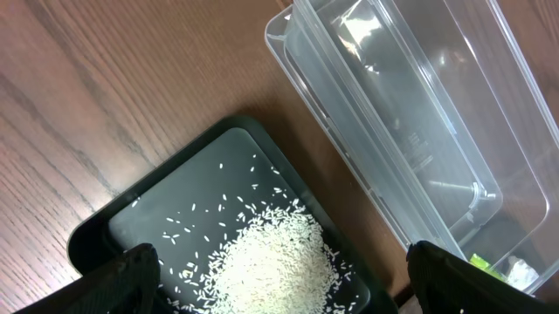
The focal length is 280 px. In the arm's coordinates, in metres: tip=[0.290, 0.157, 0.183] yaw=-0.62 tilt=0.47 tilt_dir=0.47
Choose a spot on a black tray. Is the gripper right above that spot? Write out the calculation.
Black tray: at (236, 144)
Going straight down, the gripper lands at: (236, 183)
Offset right in the picture ≈ 0.000 m
Offset up in the picture ≈ 0.039 m
Picture right, in the arm's axes = (cos(yaw), sin(yaw)) = (cos(-0.62), sin(-0.62)) = (0.814, -0.581)
Picture up, in the arm's axes = (-sin(yaw), cos(yaw)) = (0.581, 0.814)
Move = offset right * picture right + offset up * picture up = 0.000 * (0.814, -0.581) + 0.039 * (0.581, 0.814) = (0.023, 0.032) m
New position = tip + move = (0.290, 0.157) + (0.023, 0.032) = (0.313, 0.189) m
Length of the move = sqrt(0.023^2 + 0.032^2) = 0.039 m
Lined up (within 0.02 m)? 0.039 >= 0.02, so no
